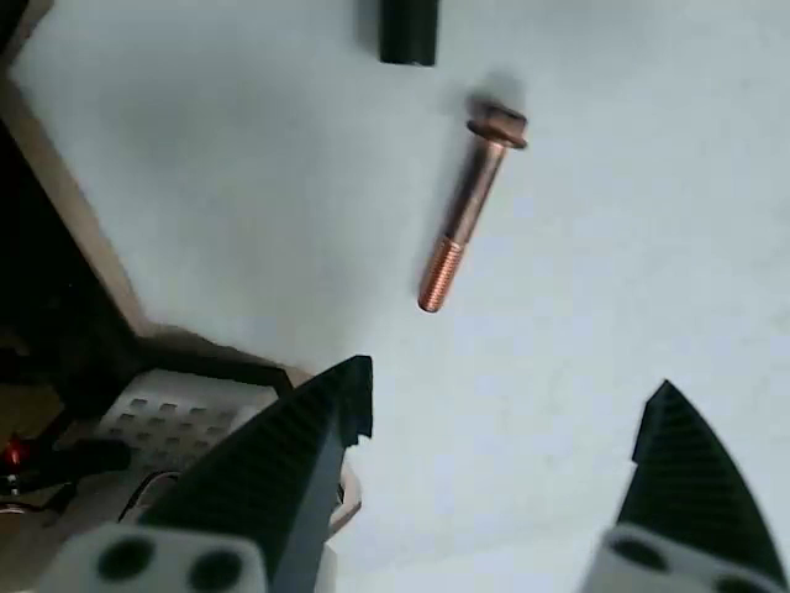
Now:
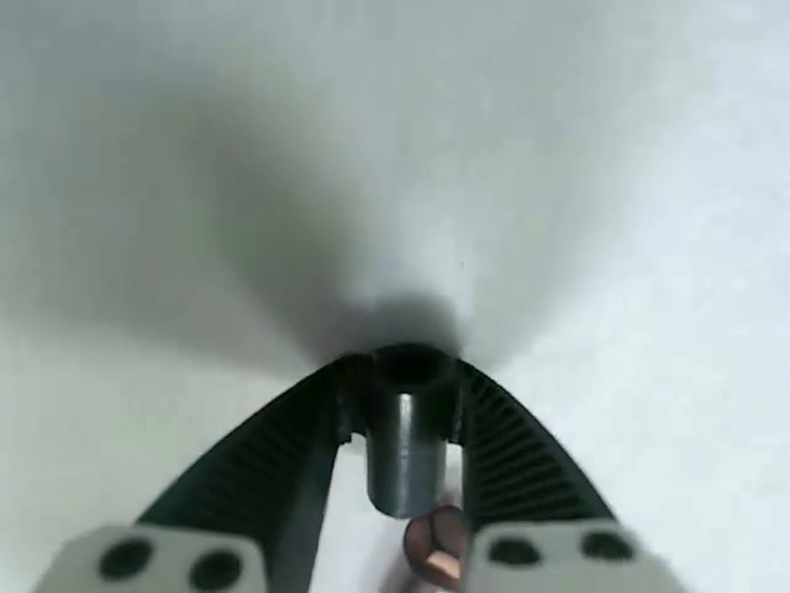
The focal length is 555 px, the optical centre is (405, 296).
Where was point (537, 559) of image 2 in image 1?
on the gripper
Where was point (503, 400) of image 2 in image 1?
on the gripper
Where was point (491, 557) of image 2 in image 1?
on the gripper
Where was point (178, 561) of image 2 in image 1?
on the gripper
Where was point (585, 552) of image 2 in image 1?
on the gripper
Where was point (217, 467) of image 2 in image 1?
on the gripper
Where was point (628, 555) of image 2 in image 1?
on the gripper
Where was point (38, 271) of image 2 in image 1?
out of view
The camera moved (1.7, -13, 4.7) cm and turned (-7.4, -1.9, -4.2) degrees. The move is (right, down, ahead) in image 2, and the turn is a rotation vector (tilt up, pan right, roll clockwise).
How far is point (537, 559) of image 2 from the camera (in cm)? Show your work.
In image 1: it moves with the camera, so can't triangulate
Depth by eye ≈ 7.5 cm
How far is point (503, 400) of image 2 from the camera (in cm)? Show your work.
In image 1: it moves with the camera, so can't triangulate
Depth by eye ≈ 10.8 cm
